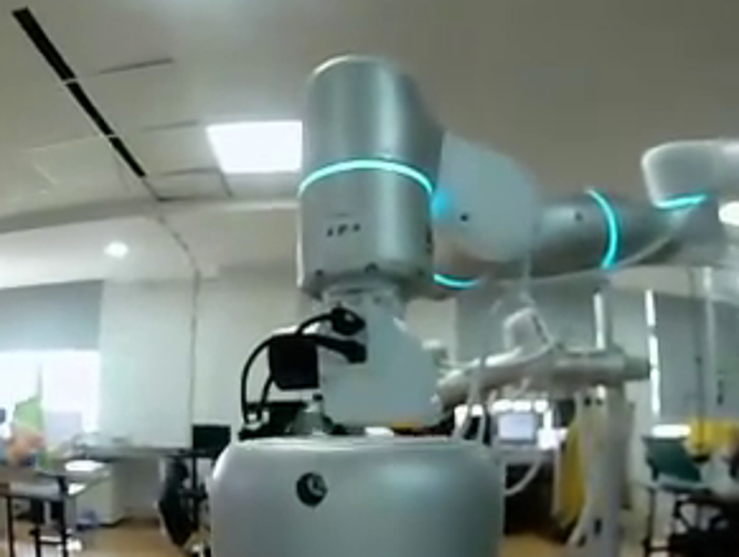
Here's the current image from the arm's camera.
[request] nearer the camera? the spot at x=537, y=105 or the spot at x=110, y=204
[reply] spot at x=537, y=105
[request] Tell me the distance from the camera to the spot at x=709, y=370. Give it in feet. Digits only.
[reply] 13.3
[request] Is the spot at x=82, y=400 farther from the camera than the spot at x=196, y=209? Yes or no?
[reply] Yes
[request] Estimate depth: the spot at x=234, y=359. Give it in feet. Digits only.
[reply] 15.5
